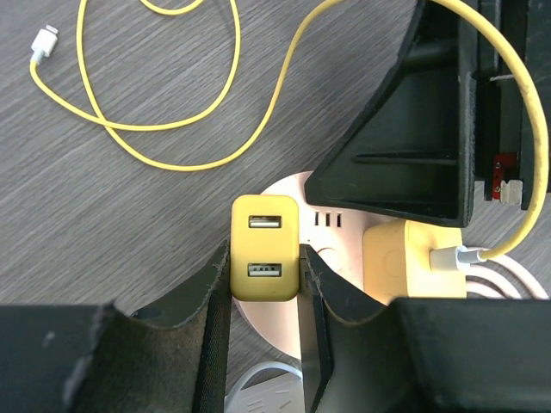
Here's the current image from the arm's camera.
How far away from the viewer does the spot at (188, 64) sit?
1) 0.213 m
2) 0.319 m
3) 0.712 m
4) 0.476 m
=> 1
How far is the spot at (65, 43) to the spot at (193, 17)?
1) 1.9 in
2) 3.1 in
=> 2
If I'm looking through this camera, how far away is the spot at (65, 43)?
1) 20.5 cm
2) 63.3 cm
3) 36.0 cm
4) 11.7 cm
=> 1
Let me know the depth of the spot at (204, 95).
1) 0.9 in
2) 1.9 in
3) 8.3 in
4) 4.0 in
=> 3
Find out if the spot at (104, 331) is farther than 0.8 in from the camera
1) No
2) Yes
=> 2
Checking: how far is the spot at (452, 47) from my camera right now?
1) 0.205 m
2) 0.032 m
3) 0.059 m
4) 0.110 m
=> 4
